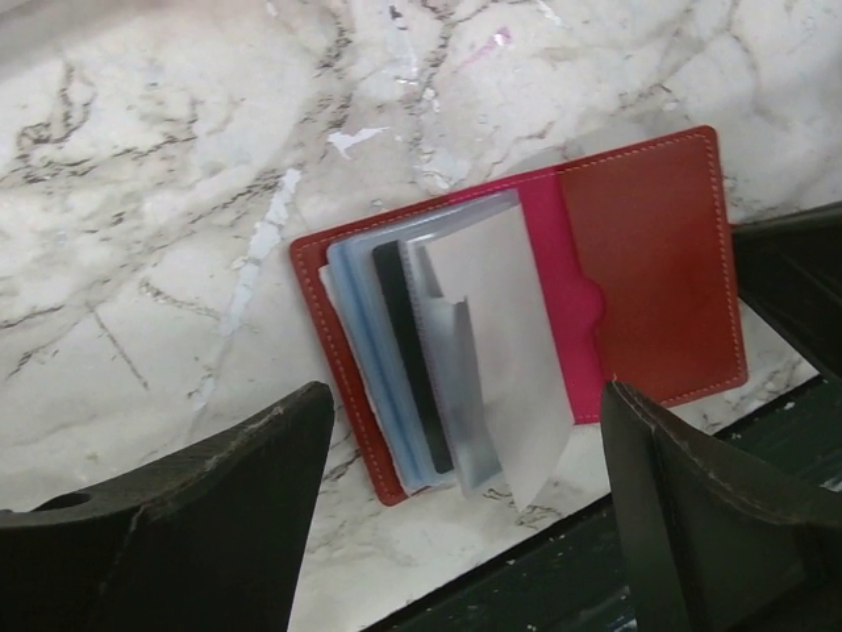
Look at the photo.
After mirroring the image top-to-bottom, is the card holder at <628, 229> on the right or left side?
right
Which thirds line could the card holder at <628, 229> reach without crossing the centre of the frame: right or left?
right
